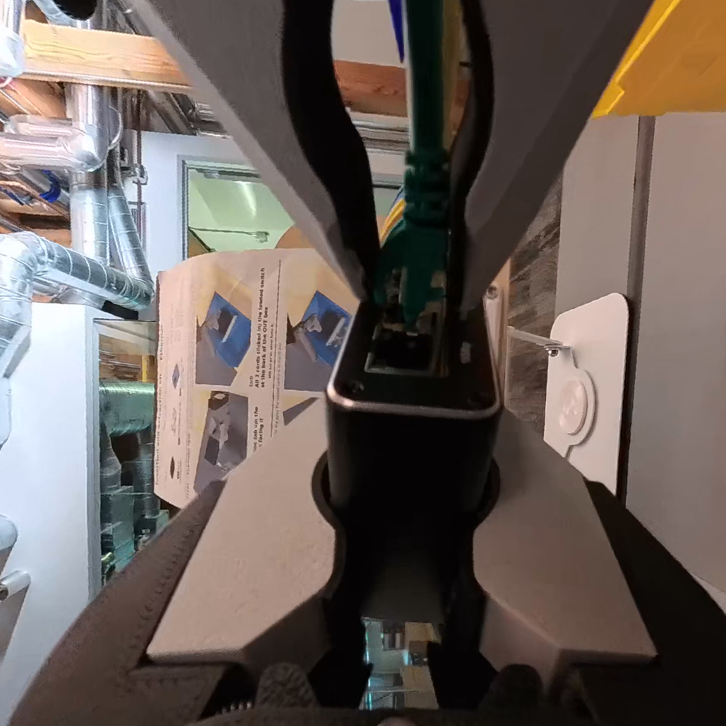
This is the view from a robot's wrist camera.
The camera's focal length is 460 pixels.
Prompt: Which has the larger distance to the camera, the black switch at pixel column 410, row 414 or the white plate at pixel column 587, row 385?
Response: the white plate

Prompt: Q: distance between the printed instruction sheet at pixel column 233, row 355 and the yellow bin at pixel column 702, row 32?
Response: 43.3 centimeters

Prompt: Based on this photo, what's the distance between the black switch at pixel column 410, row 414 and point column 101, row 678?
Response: 5.5 centimeters

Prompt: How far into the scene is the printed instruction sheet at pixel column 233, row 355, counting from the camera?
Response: 49.8 centimeters

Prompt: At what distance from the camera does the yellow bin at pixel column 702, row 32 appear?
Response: 25.5 centimeters

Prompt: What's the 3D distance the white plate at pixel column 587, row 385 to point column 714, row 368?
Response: 16.2 centimeters

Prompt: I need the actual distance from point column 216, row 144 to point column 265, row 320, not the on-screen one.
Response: 420.7 centimeters

